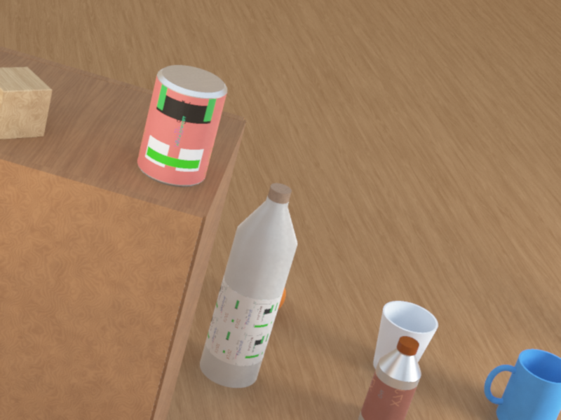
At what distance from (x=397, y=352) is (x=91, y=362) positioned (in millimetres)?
558

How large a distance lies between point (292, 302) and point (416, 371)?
1.185 ft

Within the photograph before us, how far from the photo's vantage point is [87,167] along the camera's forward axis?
4.248 ft

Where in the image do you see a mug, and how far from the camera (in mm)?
[529, 388], 1873 mm

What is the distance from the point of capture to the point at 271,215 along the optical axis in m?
1.719

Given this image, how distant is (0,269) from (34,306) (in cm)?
5.5

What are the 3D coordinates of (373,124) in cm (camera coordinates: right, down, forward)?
(21.3, -19.6, 286.8)

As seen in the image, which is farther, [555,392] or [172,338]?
[555,392]

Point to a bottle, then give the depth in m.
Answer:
(250, 292), 1.748 m

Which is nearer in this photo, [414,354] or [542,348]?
[414,354]

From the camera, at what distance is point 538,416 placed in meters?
1.886

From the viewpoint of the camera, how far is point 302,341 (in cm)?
198.1

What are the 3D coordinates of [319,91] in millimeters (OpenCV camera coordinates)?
(92, -282, 2969)

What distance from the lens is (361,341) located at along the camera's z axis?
202.5 cm

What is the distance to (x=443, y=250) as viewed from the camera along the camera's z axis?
94.25 inches

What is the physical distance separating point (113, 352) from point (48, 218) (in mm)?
168

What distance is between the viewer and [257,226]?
5.654 feet

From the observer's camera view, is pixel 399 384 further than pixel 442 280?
No

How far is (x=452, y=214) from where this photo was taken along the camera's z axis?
8.360 feet
